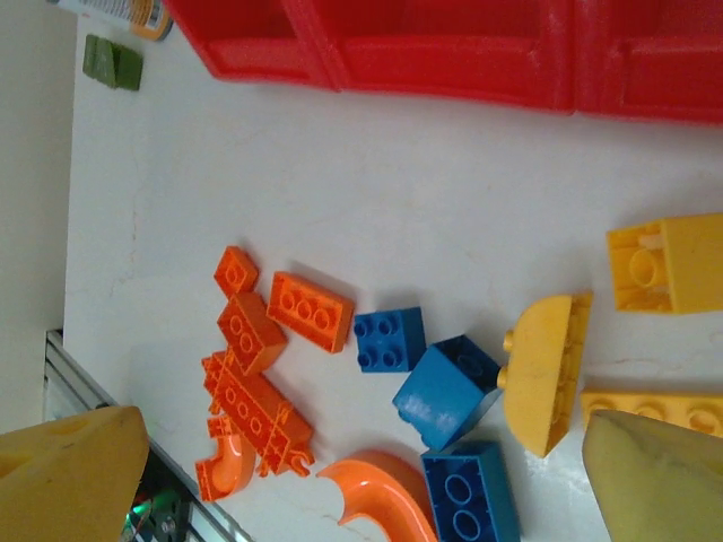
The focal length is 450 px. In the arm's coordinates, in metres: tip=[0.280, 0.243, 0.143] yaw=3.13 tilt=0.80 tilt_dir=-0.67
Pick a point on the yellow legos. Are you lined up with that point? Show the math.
Yellow legos: at (548, 373)
Where the gripper would land if lowered straight down: (527, 357)
Offset right in the image ≈ 0.008 m
Offset up in the image ≈ -0.005 m
Image right, in the arm's axes = (cos(yaw), sin(yaw)) = (cos(3.13), sin(3.13)) = (-1.000, 0.012)
Image up, in the arm's axes = (-sin(yaw), cos(yaw)) = (-0.012, -1.000)
Move = offset right * image right + offset up * image up = 0.008 * (-1.000, 0.012) + (-0.005) * (-0.012, -1.000) = (-0.008, 0.005) m
Goal = tip + move = (0.280, 0.243) + (-0.008, 0.005) = (0.272, 0.248) m
Distance to move = sqrt((-0.008)^2 + 0.005^2) = 0.009 m
Lined up (within 0.02 m)? 0.009 < 0.02, so yes
